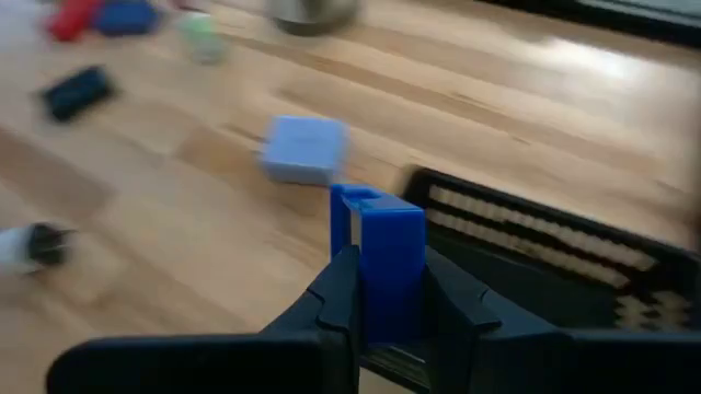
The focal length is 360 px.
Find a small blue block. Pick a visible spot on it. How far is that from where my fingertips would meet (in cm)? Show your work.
Where the fingertips would meet: at (392, 256), depth ≈ 10.9 cm
Small blue block: at (302, 153), depth ≈ 25.4 cm
Forward = object depth - fingertip depth = 25.4 - 10.9 = 14.5 cm
Right of the fingertips ≈ -5.0 cm
Down from the fingertips ≈ -4.9 cm
Straight-line distance = √(forward² + right² + down²) = √(14.5² + (-5.0)² + (-4.9)²) = 16.1 cm
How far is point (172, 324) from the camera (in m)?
0.236
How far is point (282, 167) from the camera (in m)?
0.256
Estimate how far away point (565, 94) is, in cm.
28.5
